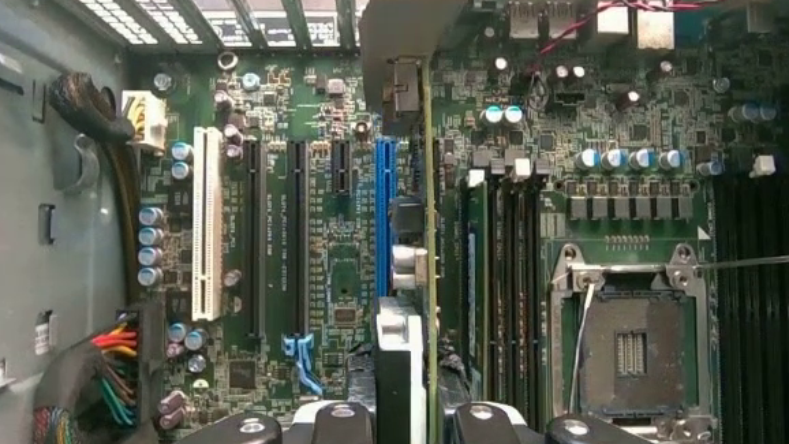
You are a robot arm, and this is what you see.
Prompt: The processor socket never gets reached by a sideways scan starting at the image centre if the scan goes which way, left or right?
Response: left

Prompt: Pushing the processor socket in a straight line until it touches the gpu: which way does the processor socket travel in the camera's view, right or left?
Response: left

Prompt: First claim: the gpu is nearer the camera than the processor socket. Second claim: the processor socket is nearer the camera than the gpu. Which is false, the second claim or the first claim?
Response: the second claim

